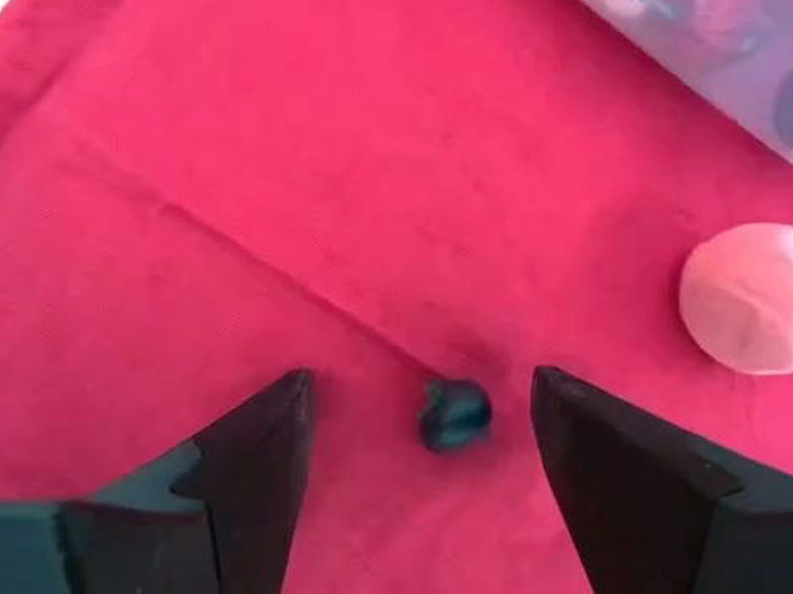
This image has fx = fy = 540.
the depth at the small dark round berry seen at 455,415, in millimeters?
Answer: 107
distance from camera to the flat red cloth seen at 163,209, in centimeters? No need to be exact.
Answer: 10
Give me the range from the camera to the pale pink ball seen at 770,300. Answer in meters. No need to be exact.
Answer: 0.10
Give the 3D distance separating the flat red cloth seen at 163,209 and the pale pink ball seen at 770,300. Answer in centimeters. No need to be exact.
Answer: 12
